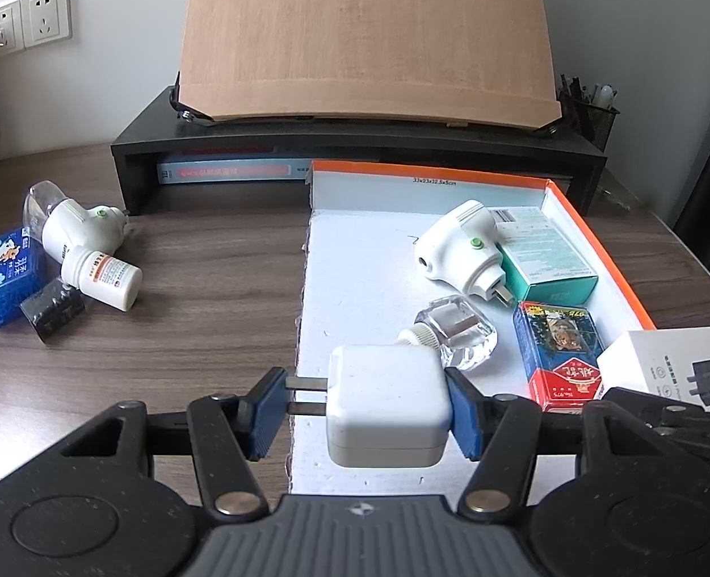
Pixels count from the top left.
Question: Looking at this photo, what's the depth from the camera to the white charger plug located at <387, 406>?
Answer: I'd say 4.8 inches.

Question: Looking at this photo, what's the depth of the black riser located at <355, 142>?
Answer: I'd say 13.7 inches.

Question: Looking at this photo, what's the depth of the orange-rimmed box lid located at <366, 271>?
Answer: I'd say 12.7 inches.

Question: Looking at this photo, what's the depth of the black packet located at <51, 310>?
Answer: I'd say 9.6 inches.

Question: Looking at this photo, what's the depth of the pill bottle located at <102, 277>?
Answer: I'd say 9.9 inches.

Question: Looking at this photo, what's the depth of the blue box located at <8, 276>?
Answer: I'd say 9.6 inches.

